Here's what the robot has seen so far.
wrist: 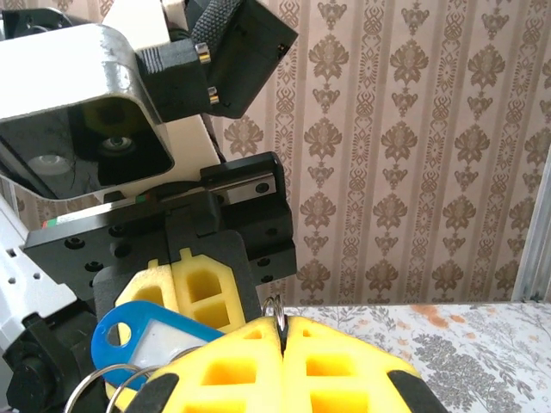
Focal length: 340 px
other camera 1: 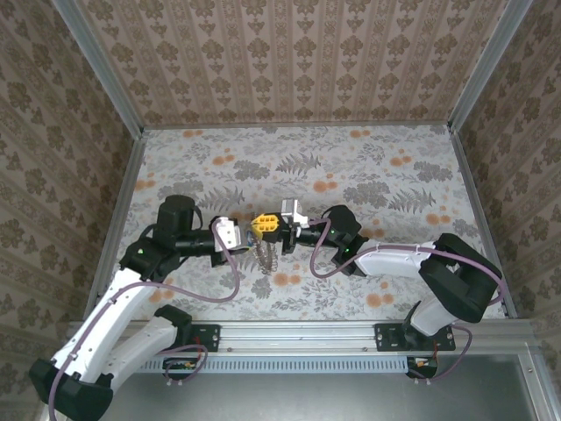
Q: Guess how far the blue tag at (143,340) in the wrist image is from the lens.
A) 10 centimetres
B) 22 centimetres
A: A
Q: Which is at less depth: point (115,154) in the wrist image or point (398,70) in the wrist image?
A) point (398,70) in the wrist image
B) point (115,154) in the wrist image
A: B
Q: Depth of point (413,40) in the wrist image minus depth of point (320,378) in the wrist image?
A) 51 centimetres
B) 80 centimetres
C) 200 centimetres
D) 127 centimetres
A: A
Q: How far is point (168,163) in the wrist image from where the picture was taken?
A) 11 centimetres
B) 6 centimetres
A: A
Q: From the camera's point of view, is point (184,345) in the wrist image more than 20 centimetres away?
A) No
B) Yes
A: A
